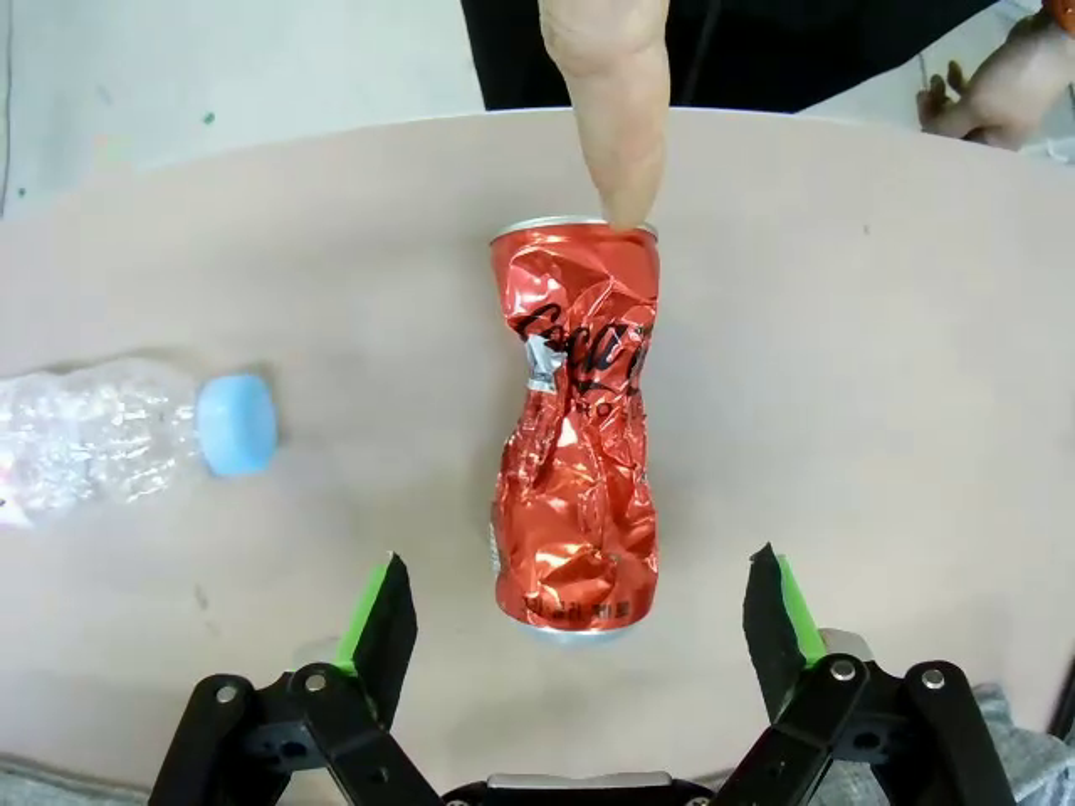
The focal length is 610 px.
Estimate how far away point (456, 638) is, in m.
0.220
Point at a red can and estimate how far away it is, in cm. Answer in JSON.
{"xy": [576, 277], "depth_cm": 15.9}
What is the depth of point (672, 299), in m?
0.212
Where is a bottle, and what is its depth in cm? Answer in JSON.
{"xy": [121, 429], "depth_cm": 19.3}
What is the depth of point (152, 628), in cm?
21.1
